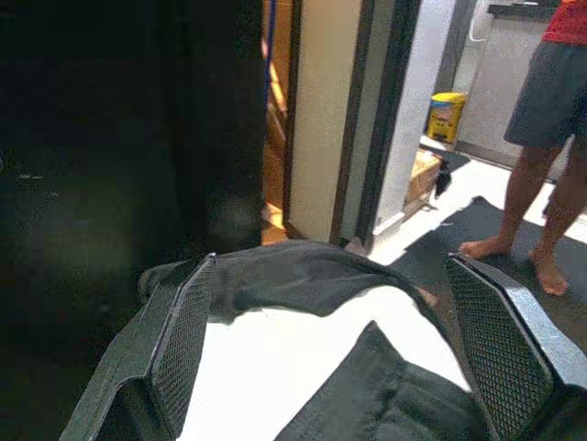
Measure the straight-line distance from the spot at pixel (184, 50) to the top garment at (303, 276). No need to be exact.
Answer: 240 mm
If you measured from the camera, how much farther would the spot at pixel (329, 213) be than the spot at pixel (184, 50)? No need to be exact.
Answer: 825 mm
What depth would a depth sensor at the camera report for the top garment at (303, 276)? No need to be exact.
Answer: 358 mm
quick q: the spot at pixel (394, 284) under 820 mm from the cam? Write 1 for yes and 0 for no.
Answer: 1
